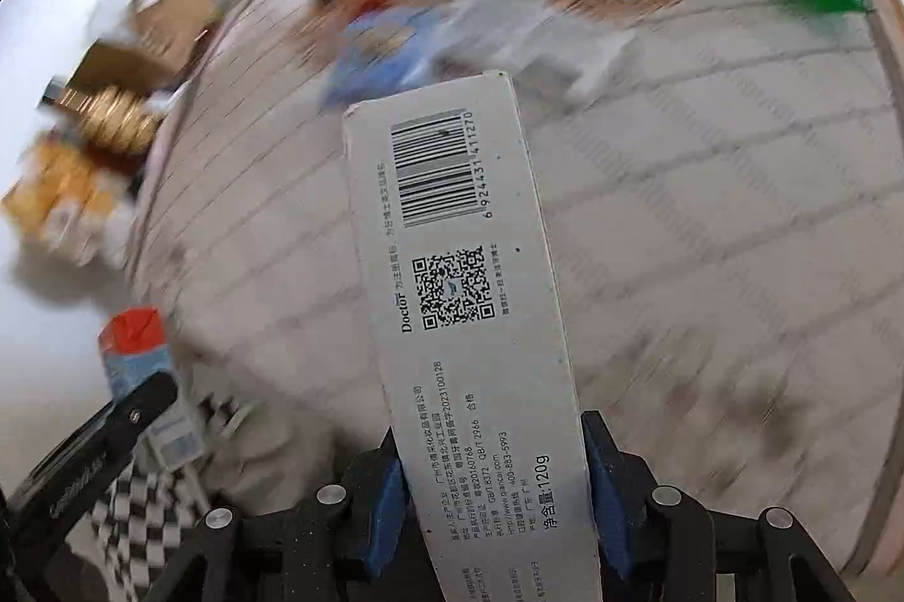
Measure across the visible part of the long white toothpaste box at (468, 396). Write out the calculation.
Actual size ≈ 4.8 cm
Edges: (389, 412), (573, 377)
Size in pixels = √((573 − 389)² + (412 − 377)²) = 187 px
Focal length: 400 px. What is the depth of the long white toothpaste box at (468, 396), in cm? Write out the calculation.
Depth = focal length × actual size / size in pixels = 400 × 4.8 / 187 = 10.3 cm
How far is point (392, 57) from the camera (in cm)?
28.5
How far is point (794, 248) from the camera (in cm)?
19.0
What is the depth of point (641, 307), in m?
0.21
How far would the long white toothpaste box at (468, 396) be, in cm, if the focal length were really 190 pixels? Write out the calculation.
Depth = focal length × actual size / size in pixels = 190 × 4.8 / 187 = 4.9 cm
